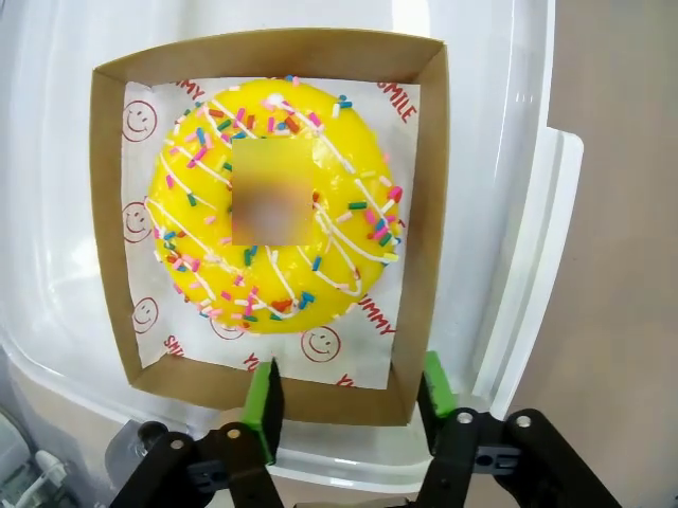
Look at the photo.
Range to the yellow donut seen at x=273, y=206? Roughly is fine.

~12 cm

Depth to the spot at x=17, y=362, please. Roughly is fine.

~19 cm

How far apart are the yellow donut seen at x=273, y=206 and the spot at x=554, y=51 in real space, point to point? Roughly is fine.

~13 cm

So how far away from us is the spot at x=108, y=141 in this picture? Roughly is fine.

~13 cm

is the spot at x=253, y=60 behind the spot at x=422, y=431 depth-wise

No

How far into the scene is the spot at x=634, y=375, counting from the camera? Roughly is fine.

~16 cm

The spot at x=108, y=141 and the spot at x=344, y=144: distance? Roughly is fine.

~10 cm

